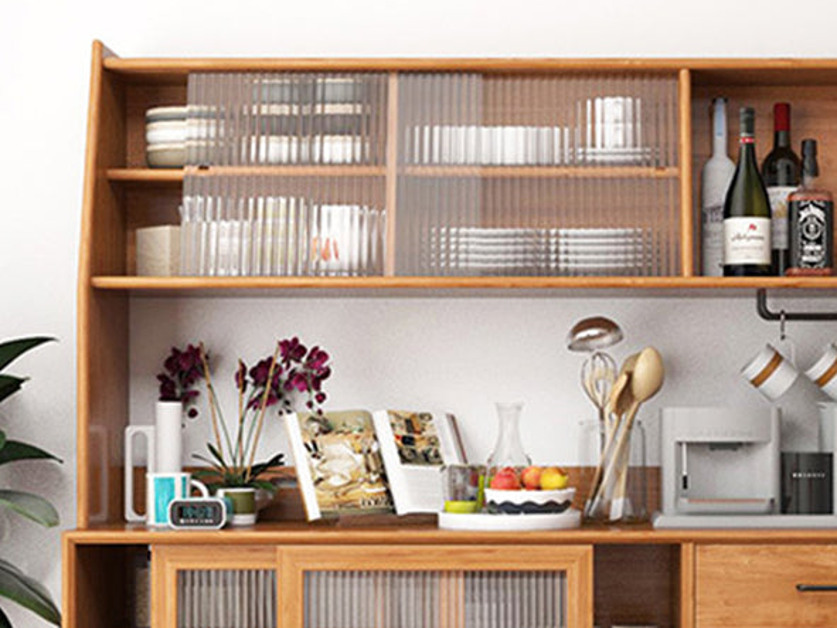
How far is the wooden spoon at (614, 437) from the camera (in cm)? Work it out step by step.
Edge pixels: (625, 360), (605, 518)
Physical size across the view ≈ 37.6 cm
Size in pixels = sqrt((625 - 605)^2 + (518 - 360)^2) = 159 px
Focal length ≈ 1530 px
Distance from the camera = focal length * physical size / size in pixels = 1530 * 37.6 / 159 = 361.8 cm
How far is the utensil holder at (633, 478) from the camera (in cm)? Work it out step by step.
Edge pixels: (638, 418), (638, 521)
Physical size across the view ≈ 25.1 cm
Size in pixels = 521 - 418 = 103 px
Distance from the camera = focal length * physical size / size in pixels = 1530 * 25.1 / 103 = 372.8 cm
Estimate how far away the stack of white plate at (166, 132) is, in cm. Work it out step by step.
Edge pixels: (167, 105), (167, 168)
Physical size across the view ≈ 14.8 cm
Size in pixels = 168 - 105 = 63 px
Distance from the camera = focal length * physical size / size in pixels = 1530 * 14.8 / 63 = 359.4 cm
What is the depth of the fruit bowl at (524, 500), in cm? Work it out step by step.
Edge pixels: (485, 503), (574, 500)
Physical size across the view ≈ 20.1 cm
Size in pixels = sqrt((574 - 485)^2 + (503 - 500)^2) = 89 px
Distance from the camera = focal length * physical size / size in pixels = 1530 * 20.1 / 89 = 345.5 cm
